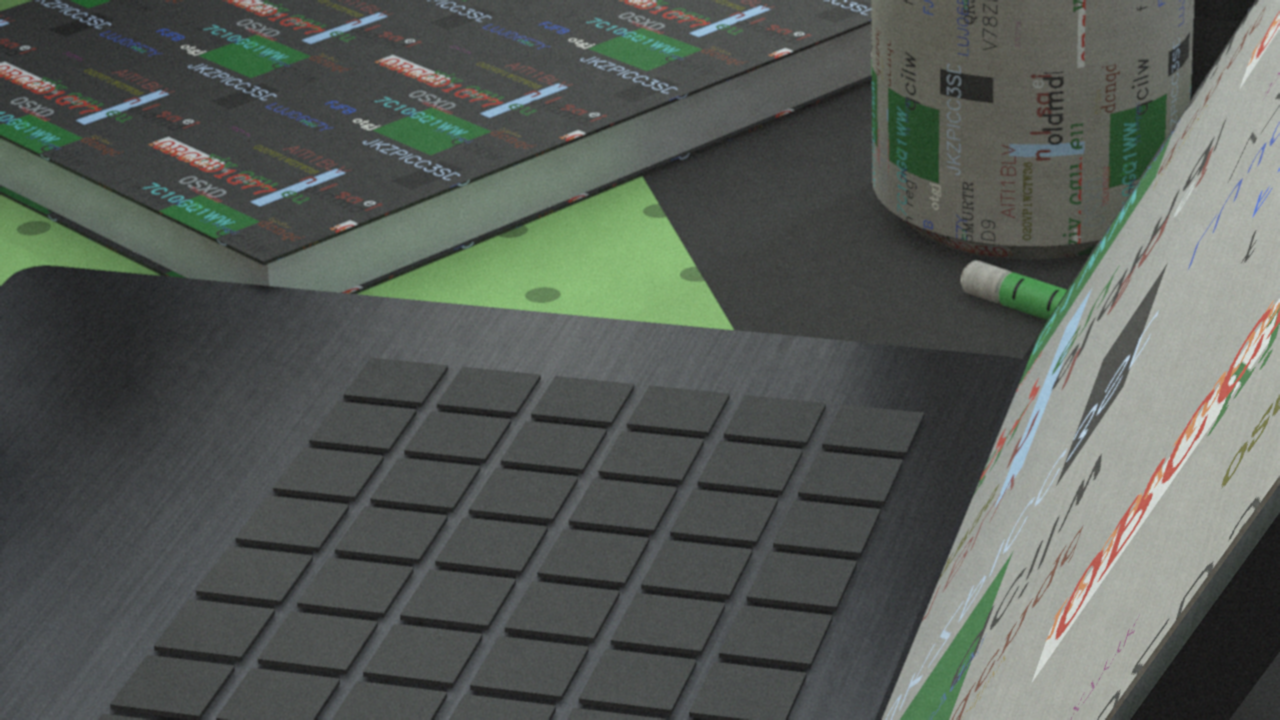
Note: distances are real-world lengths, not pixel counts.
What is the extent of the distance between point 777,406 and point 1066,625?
0.846ft

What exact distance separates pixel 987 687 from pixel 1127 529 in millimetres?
50

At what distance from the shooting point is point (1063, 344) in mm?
649

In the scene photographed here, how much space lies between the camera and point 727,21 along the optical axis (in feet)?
2.848

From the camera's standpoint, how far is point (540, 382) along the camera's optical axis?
0.715 metres

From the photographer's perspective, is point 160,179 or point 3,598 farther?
point 160,179

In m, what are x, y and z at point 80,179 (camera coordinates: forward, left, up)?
(0.807, 0.123, 0.040)

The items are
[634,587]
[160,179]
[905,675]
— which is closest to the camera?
[905,675]

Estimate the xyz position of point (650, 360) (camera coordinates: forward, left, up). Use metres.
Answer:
(0.721, -0.002, 0.000)

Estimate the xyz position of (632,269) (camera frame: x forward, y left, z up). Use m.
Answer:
(0.786, 0.002, 0.019)

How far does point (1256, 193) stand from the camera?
0.505 meters

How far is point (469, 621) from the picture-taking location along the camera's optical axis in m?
0.633

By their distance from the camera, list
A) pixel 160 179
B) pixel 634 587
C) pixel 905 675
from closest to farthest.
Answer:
pixel 905 675 → pixel 634 587 → pixel 160 179

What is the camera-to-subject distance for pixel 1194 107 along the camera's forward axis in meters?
0.664

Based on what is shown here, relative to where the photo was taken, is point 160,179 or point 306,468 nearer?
point 306,468

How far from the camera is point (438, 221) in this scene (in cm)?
79.2

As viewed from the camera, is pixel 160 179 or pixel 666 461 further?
pixel 160 179

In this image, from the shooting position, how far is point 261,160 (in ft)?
2.641

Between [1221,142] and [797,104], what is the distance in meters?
0.281

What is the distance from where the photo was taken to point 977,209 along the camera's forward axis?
777 millimetres

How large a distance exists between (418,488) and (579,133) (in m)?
0.157

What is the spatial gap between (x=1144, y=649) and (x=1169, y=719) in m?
0.015

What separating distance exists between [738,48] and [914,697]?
31.9 cm
